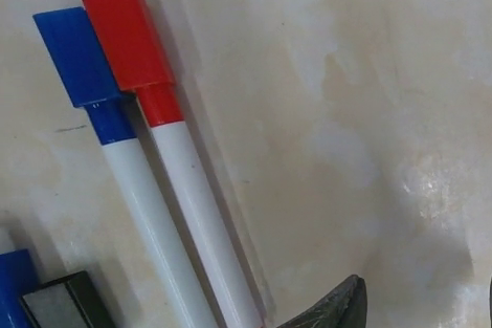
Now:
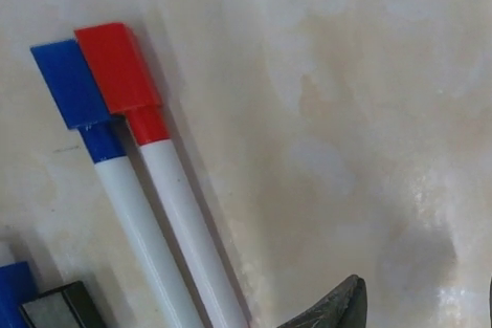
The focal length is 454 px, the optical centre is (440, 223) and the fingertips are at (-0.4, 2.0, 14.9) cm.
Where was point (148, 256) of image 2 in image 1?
[158, 246]
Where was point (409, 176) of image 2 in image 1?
[437, 167]
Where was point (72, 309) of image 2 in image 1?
[76, 301]
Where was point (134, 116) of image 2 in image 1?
[145, 95]
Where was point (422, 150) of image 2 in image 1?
[451, 139]
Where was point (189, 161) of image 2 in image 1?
[204, 146]
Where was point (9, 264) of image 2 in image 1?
[9, 252]
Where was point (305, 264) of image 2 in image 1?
[324, 258]
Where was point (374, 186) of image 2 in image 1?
[398, 176]
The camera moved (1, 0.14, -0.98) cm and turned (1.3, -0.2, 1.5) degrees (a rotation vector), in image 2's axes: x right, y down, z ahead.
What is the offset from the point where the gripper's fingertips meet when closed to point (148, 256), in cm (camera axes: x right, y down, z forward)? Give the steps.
Match in image 1: (158, 246)
Lens distortion: small
Corrected for the turn = (158, 246) rotated by (-1.3, 0.2, -1.5) degrees = (161, 264)
Parallax in x = 161 − 148 = 13 px
Pixels from centre = 161 − 440 = -279 px
Depth = (focal length × move right − pixels from centre × move ahead) ÷ parallax = (454 × 1 − (-279) × (-0.98)) ÷ 13 = (454 − 273.42) ÷ 13 = 180.58 ÷ 13 = 13.9 cm
Right of the camera ≈ -9.1 cm
Down from the camera ≈ 1.0 cm
From the fingertips = (right, down, depth) − fingertips = (-9.1, 1.0, 13.9) − (-0.4, 2.0, 14.9) = (-8.7, -1.0, -1.0) cm
Would the fingertips close on that exact spot? no
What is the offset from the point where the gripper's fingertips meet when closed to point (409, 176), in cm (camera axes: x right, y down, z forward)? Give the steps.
Match in image 1: (437, 167)
Lens distortion: small
Corrected for the turn = (437, 167) rotated by (-1.3, 0.2, -1.5) degrees = (437, 178)
Parallax in x = 437 − 409 = 28 px
Pixels from centre = 437 − 440 = -3 px
Depth = (focal length × move right − pixels from centre × move ahead) ÷ parallax = (454 × 1 − (-3) × (-0.98)) ÷ 28 = (454 − 2.94) ÷ 28 = 451.06 ÷ 28 = 16.1 cm
Right of the camera = (x − centre x) × depth ÷ focal length = (409 − 440) × 16.1 ÷ 454 = -1.1 cm
Down from the camera = (y − centre y) × depth ÷ focal length = (176 − 223) × 16.1 ÷ 454 = -1.7 cm
From the fingertips = (right, down, depth) − fingertips = (-1.1, -1.7, 16.1) − (-0.4, 2.0, 14.9) = (-0.7, -3.7, 1.2) cm
Would the fingertips close on that exact spot? no
